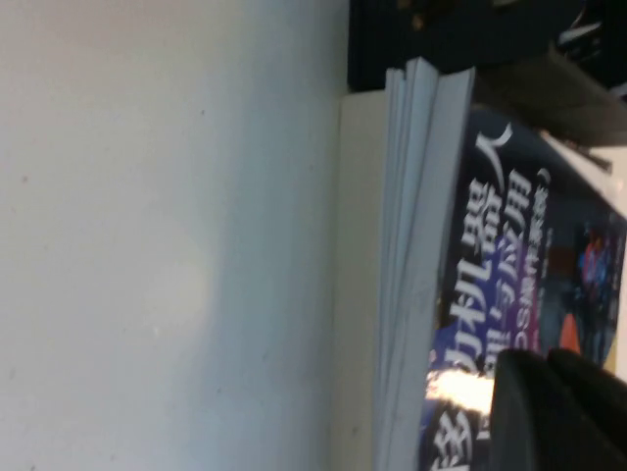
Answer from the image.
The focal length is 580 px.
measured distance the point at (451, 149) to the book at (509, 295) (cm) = 9
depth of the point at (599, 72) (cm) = 36
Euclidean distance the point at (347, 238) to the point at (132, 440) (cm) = 13
